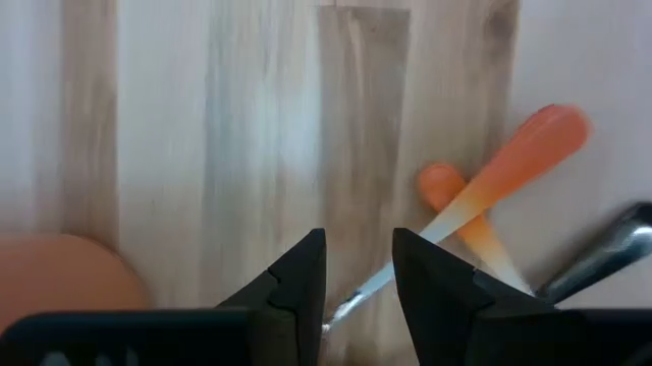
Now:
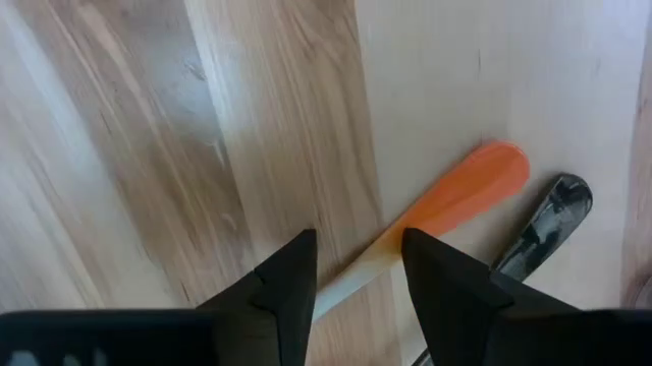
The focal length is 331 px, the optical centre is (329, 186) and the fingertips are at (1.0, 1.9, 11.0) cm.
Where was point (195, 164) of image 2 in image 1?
[376, 129]
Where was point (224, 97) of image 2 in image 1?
[412, 89]
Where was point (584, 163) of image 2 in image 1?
out of view
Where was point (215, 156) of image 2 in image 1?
[391, 127]
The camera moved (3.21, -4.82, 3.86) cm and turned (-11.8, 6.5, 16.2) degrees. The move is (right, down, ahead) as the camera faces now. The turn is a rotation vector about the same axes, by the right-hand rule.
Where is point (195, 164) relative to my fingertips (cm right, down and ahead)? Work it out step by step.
Match in image 1: (376, 129)
Lens distortion: small
With the camera's turn undone = (376, 129) rotated by (11.8, -6.5, -16.2) degrees = (312, 50)
Disparity in x = 312 - 195 = 117 px
Pixels from centre = 312 - 329 = -17 px
Depth = (focal length * move right - pixels from centre * move ahead) / disparity = (331 * 3.21 - (-17) * 3.86) / 117 = (1062.51 - (-65.62)) / 117 = 1128.13 / 117 = 9.6 cm
Right of the camera = (x - centre x) * depth / focal length = (195 - 329) * 9.6 / 331 = -3.9 cm
Down from the camera = (y - centre y) * depth / focal length = (164 - 186) * 9.6 / 331 = -0.6 cm
Offset = (right, down, depth) - fingertips = (-3.9, -0.6, 9.6) - (1.0, 1.9, 11.0) = (-4.9, -2.5, -1.4) cm
Would the fingertips close on that exact spot? no
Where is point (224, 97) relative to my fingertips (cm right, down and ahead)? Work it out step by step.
Match in image 1: (412, 89)
Lens distortion: small
With the camera's turn undone = (412, 89) rotated by (11.8, -6.5, -16.2) degrees = (337, -4)
Disparity in x = 337 - 224 = 113 px
Pixels from centre = 337 - 329 = 8 px
Depth = (focal length * move right - pixels from centre * move ahead) / disparity = (331 * 3.21 - 8 * 3.86) / 113 = (1062.51 - 30.88) / 113 = 1031.63 / 113 = 9.1 cm
Right of the camera = (x - centre x) * depth / focal length = (224 - 329) * 9.1 / 331 = -2.9 cm
Down from the camera = (y - centre y) * depth / focal length = (97 - 186) * 9.1 / 331 = -2.4 cm
Offset = (right, down, depth) - fingertips = (-2.9, -2.4, 9.1) - (1.0, 1.9, 11.0) = (-3.9, -4.3, -1.9) cm
Would the fingertips close on that exact spot? no
